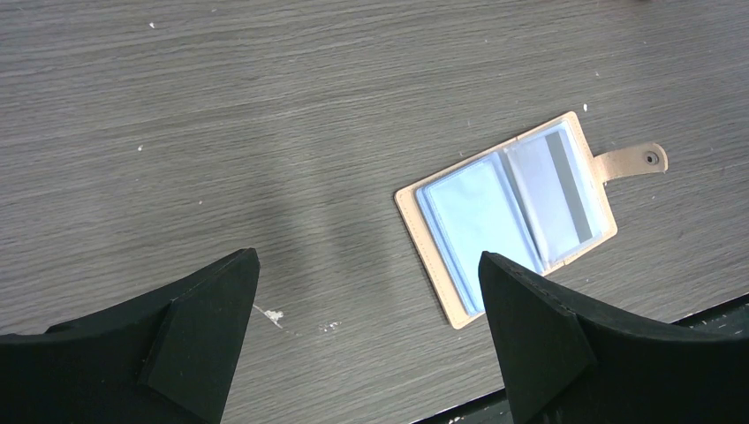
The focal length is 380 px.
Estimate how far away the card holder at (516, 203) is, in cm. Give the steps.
Actual size ≈ 18.0 cm
Edges: (423, 262), (663, 151)
Size in the image = √((663 − 423)² + (262 − 151)²) = 264 px
Depth = focal length × actual size ÷ size in the image = 380 × 18.0 ÷ 264 = 25.9 cm
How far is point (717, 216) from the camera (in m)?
0.330
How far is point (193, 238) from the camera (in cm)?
22.9
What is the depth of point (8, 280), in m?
0.206
